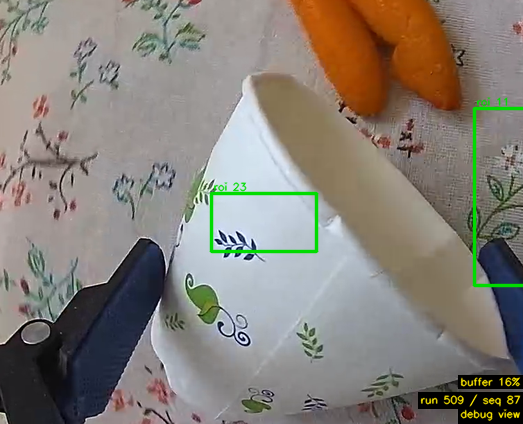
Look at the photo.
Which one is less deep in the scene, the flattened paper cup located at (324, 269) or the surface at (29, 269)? The flattened paper cup located at (324, 269)
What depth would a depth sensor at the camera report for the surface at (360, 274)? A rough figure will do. Approximately 7 cm
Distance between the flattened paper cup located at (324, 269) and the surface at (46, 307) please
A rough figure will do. Approximately 12 cm
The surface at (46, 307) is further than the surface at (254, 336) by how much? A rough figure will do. Approximately 5 cm
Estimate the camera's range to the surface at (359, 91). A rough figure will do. Approximately 12 cm
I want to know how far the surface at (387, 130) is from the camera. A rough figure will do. Approximately 13 cm
